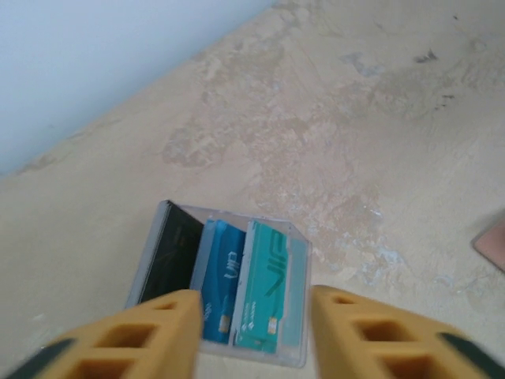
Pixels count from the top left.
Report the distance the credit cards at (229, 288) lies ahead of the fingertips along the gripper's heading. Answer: approximately 10.9 cm
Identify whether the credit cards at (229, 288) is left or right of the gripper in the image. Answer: left
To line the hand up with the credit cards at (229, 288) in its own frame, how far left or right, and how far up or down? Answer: left by 1.7 cm, down by 10.1 cm
